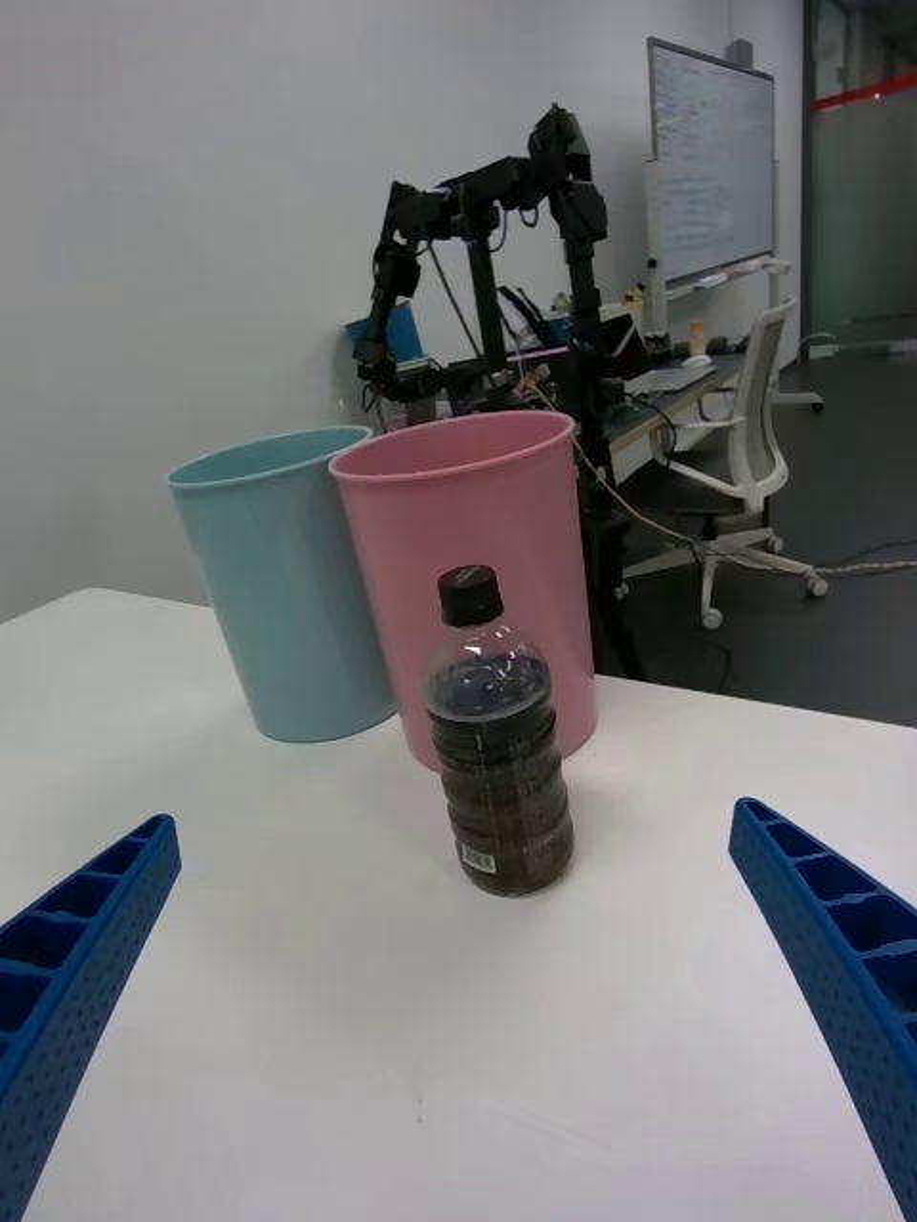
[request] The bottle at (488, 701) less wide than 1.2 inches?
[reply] no
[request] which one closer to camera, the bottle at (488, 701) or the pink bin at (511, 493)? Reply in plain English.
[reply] It looks like the bottle is nearer.
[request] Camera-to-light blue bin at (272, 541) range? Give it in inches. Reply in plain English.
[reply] Roughly 21.0 inches.
